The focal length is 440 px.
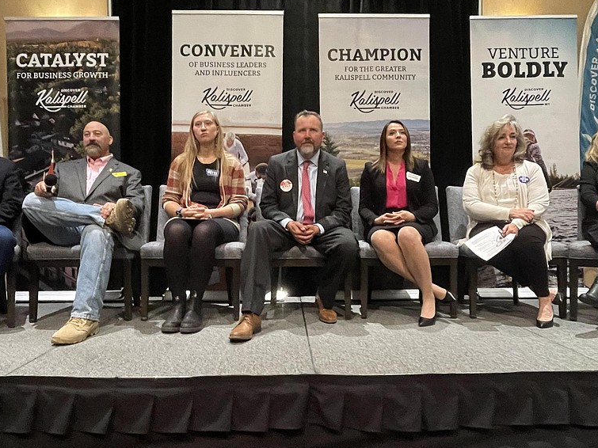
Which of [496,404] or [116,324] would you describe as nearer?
[496,404]

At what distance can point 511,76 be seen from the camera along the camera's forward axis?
3.35 metres

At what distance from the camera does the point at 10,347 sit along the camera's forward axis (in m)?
1.98

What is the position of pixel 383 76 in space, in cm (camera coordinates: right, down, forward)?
(65, -114, 336)

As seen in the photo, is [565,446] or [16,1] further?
[16,1]

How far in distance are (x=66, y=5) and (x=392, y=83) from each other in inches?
107

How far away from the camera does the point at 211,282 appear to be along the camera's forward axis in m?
3.31

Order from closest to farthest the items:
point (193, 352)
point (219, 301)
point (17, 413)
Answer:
point (17, 413) → point (193, 352) → point (219, 301)

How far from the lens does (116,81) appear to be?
325cm

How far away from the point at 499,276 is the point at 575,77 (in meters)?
1.64

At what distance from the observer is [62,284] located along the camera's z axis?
3282mm

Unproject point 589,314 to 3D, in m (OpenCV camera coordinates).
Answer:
(1.73, 0.54, 2.65)

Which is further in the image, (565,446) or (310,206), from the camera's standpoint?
(310,206)

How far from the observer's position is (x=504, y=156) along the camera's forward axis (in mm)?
2578

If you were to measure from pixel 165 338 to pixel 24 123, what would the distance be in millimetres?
2171

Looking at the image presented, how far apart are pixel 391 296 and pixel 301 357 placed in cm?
159

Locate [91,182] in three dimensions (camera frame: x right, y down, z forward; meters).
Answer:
(-1.23, -0.25, 2.59)

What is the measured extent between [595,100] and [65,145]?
13.5 ft

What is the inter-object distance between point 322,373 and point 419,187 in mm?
1445

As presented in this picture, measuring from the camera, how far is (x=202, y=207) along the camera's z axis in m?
2.39

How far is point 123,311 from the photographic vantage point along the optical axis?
2.70 meters

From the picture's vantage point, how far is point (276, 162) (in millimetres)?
2653

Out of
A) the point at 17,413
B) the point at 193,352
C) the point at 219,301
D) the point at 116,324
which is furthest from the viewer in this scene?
the point at 219,301
